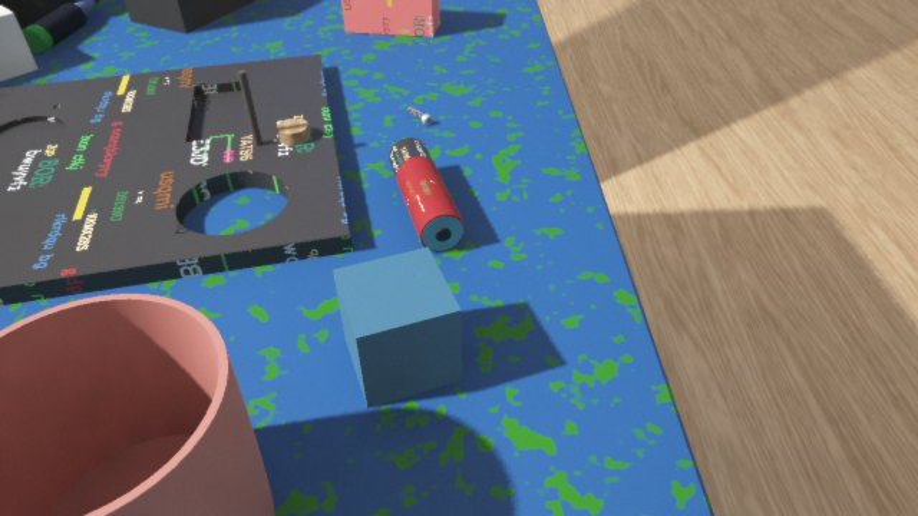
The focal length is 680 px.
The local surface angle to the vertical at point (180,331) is 0 deg.
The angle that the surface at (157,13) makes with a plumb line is 0 deg.
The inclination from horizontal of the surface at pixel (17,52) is 90 deg.
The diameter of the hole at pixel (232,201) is 5.3 centimeters.
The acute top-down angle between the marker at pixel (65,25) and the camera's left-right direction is 83 deg.
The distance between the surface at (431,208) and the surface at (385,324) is 8.9 centimeters.
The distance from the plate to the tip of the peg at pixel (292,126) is 0.7 centimeters.
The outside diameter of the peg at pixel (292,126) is 1.7 centimeters.
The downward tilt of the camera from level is 40 deg.
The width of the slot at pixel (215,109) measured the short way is 2.9 centimeters.
